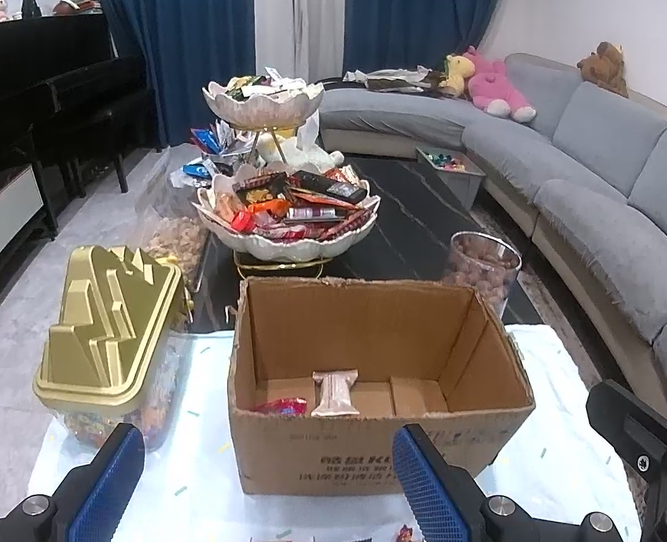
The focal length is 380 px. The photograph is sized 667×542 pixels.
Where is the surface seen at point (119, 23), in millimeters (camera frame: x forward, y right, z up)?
(1918, -1324, 1779)

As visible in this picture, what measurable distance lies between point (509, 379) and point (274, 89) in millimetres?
485

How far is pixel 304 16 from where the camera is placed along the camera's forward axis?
207.6 cm

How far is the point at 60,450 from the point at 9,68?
5.809ft

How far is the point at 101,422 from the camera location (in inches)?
11.40

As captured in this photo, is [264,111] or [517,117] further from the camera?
[517,117]

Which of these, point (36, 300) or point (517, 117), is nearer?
point (36, 300)

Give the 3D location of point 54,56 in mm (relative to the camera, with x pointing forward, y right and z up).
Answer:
(1418, -1397, 1251)

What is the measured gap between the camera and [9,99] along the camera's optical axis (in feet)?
3.437

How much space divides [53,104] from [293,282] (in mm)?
1491

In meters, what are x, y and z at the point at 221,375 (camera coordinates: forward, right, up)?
(0.427, -0.131, -0.123)

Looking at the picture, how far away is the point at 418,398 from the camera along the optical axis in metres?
0.416

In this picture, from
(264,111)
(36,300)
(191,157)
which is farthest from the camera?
(191,157)

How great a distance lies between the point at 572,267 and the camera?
3.643ft

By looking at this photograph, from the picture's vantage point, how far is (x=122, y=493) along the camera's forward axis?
7.7cm

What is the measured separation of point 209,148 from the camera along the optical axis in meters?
0.857

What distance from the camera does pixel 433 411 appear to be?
1.325 ft

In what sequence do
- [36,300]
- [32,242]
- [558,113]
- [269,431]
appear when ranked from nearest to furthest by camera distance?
[269,431]
[36,300]
[32,242]
[558,113]

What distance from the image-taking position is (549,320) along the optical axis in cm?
120.3

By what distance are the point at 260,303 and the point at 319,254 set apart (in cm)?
17.9

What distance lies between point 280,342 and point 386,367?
125mm

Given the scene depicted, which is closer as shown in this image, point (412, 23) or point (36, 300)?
point (36, 300)

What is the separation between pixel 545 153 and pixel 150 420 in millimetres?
1800
